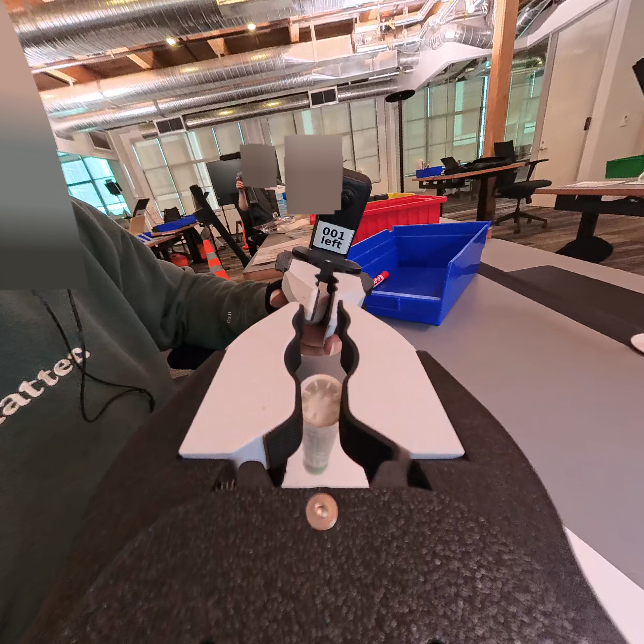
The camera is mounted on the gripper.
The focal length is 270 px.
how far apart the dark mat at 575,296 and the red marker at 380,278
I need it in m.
Around 0.326 m, point to point.
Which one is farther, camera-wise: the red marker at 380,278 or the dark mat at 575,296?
Farther: the red marker
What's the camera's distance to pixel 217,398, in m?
About 0.077 m.
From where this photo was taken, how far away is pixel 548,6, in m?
About 3.877 m.
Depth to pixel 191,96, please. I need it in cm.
Its depth is about 458.9 cm.
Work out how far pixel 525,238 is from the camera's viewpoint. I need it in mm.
It's about 3187 mm away.
